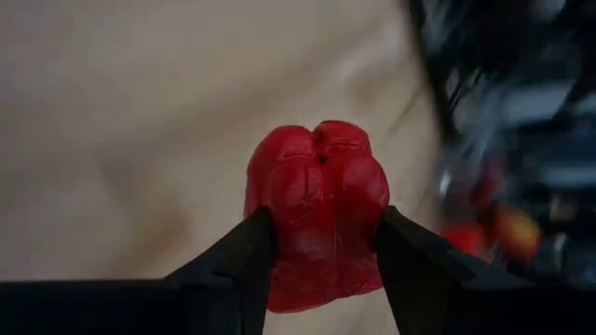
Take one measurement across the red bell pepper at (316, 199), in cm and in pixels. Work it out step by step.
Actual span ≈ 6.2 cm
Endpoints: (298, 126), (340, 296)
Span in the image = √((340 − 298)² + (296 − 126)²) = 175 px
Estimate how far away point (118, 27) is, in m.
0.167
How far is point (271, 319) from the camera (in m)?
0.231
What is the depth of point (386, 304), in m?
0.365
